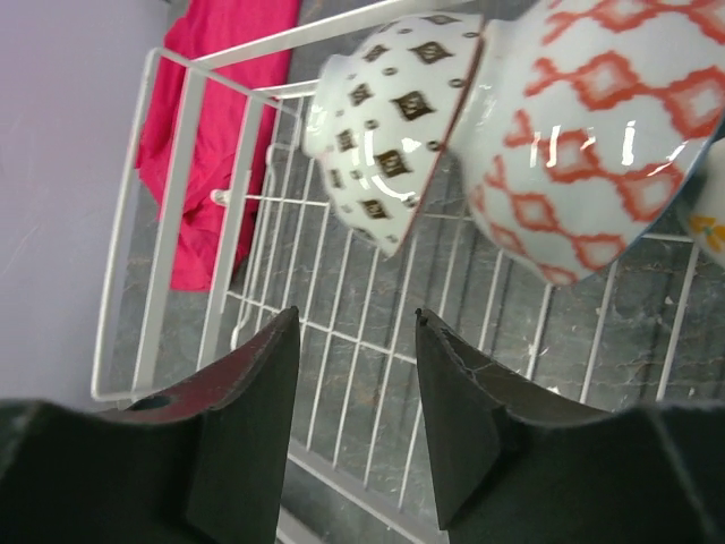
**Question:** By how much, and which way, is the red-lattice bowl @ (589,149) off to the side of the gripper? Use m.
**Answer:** Just about 0.064 meters right.

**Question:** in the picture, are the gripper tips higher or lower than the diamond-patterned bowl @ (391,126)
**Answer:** In the picture, the gripper tips appear lower than the diamond-patterned bowl @ (391,126).

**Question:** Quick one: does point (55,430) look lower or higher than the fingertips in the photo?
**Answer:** Point (55,430) is lower in the photo.

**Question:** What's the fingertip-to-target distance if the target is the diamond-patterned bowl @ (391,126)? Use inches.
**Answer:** Estimated at 2.9 inches.

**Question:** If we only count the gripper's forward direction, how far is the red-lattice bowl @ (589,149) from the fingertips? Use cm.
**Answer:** It's 2.0 centimeters.

